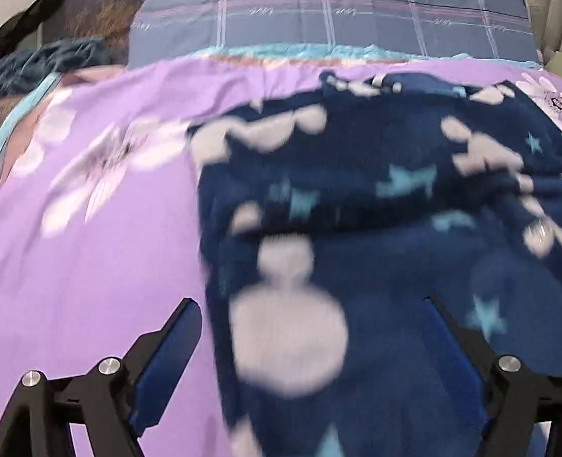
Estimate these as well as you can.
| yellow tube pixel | No yellow tube visible |
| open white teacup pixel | No open white teacup in view |
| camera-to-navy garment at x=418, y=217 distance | 19.8 centimetres |
